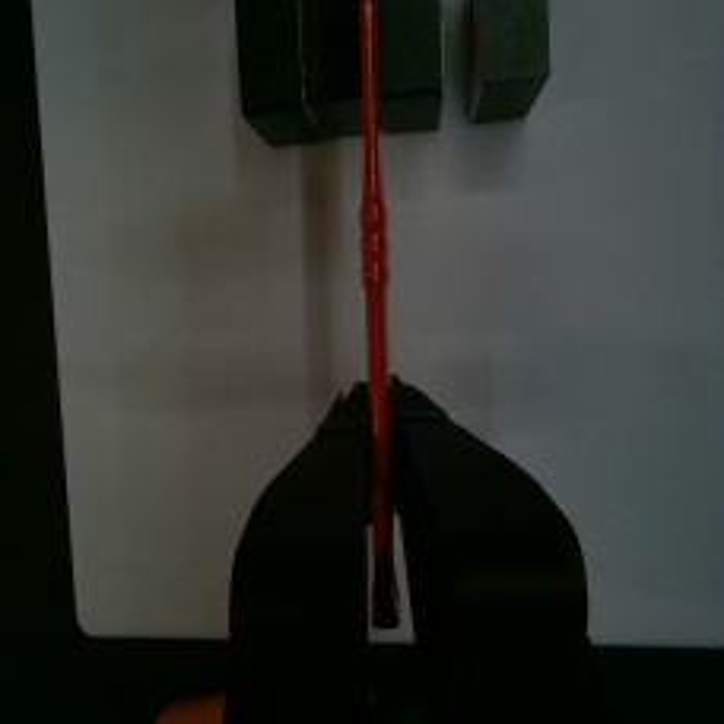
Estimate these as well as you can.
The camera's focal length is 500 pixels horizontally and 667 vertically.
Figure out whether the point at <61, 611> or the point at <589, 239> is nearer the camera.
The point at <589, 239>
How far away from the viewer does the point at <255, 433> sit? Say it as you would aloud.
Twenty-one centimetres
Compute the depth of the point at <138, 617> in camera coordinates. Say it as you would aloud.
Twenty-two centimetres
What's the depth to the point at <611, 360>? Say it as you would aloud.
Nineteen centimetres
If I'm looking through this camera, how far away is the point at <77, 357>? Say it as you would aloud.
Twenty-one centimetres
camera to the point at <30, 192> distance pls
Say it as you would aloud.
Twenty-one centimetres
